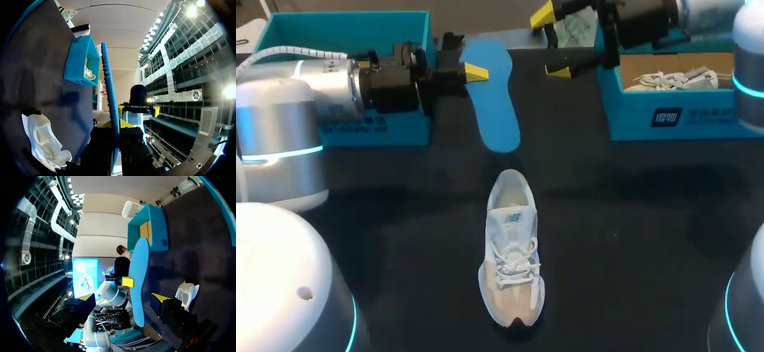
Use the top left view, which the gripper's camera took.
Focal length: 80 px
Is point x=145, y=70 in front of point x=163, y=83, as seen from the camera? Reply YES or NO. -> NO
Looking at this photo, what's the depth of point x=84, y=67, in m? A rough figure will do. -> ~0.4 m
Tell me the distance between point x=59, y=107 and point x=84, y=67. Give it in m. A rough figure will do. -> ~0.3 m
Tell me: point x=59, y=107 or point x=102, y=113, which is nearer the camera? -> Point x=59, y=107
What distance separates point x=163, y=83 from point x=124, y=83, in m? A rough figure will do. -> ~4.4 m
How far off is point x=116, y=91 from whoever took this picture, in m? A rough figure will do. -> ~2.5 m
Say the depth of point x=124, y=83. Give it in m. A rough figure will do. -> ~2.7 m
